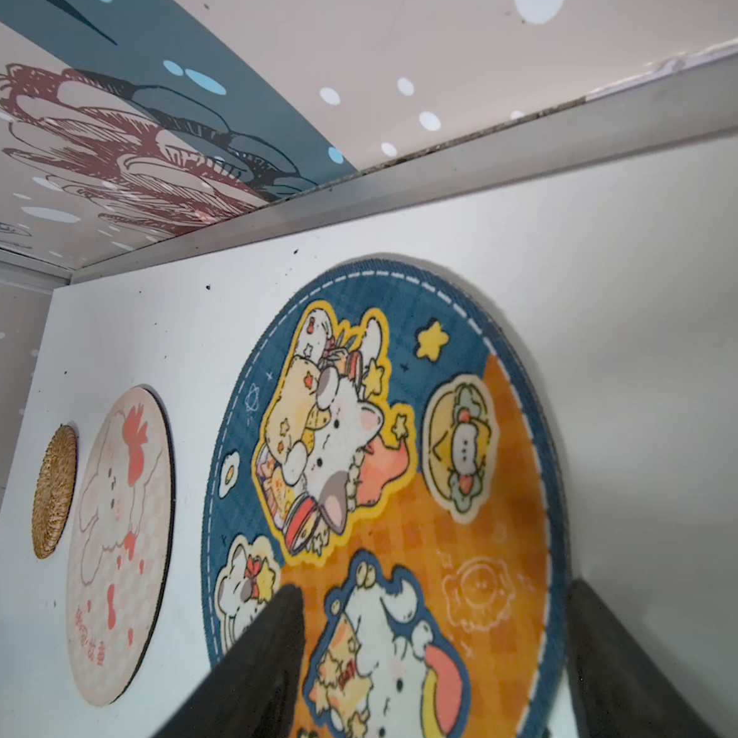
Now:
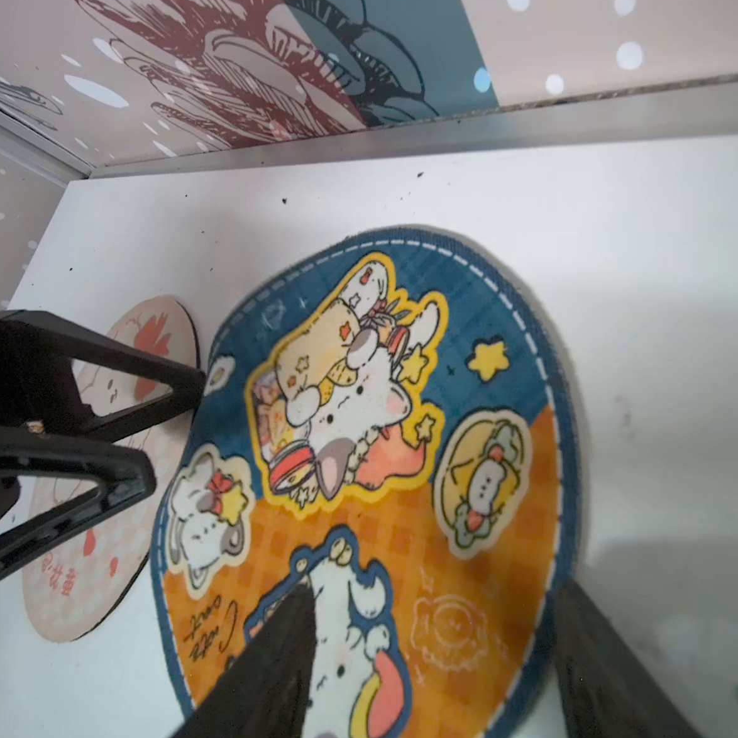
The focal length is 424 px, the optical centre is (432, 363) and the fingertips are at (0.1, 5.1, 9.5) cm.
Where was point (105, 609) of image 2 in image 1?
[130, 672]
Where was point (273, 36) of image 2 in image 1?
[167, 152]
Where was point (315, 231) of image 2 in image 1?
[261, 310]
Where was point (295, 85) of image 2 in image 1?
[200, 182]
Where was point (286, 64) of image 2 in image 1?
[186, 169]
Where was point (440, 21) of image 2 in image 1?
[283, 120]
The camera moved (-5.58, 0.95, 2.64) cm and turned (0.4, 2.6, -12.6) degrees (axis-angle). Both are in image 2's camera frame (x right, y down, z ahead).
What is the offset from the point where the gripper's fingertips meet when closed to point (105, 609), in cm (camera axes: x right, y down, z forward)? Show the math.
In image 1: (130, 672)
Lens distortion: small, but non-square pixels can throw off triangulation
Depth ≈ 19.7 cm
Right of the camera ≈ -15.3 cm
Down from the camera ≈ 10.7 cm
Offset = (right, down, depth) - fingertips = (-15.3, 10.7, 19.7) - (0.1, 5.1, 9.5) = (-15.4, 5.6, 10.2) cm
Between the fingers? no
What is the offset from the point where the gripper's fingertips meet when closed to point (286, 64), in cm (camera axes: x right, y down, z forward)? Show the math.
In image 1: (186, 169)
Lens distortion: small
Corrected for the turn = (186, 169) rotated by (-0.4, -2.6, 12.6) degrees = (210, 116)
Parallax in x = 210 - 286 = -76 px
Pixels from centre = 210 - 432 = -222 px
Depth = (focal length × move right - pixels from centre × move ahead) / parallax = (424 × (-5.58) - (-222) × 2.64) / (-76) = (-2365.92 - (-586.08)) / (-76) = -1779.84 / (-76) = 23.4 cm
Right of the camera ≈ -8.1 cm
Down from the camera ≈ -15.4 cm
Offset = (right, down, depth) - fingertips = (-8.1, -15.4, 23.4) - (0.1, 5.1, 9.5) = (-8.2, -20.5, 13.9) cm
Between the fingers? no
